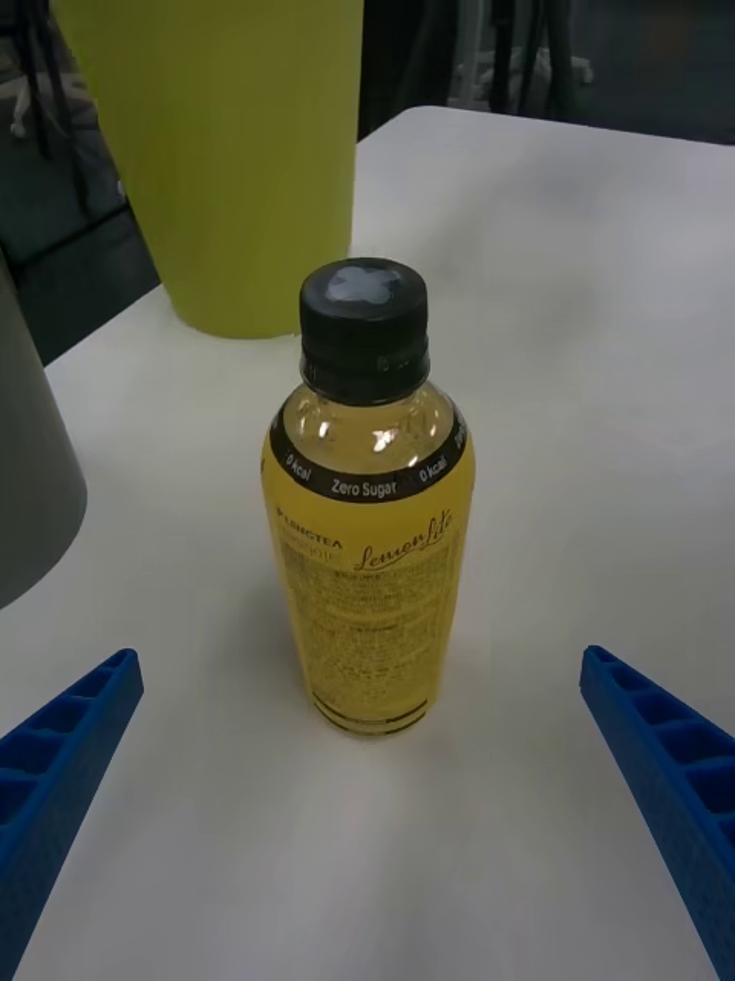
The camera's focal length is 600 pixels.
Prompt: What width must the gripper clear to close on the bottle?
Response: Best guess: 58 millimeters.

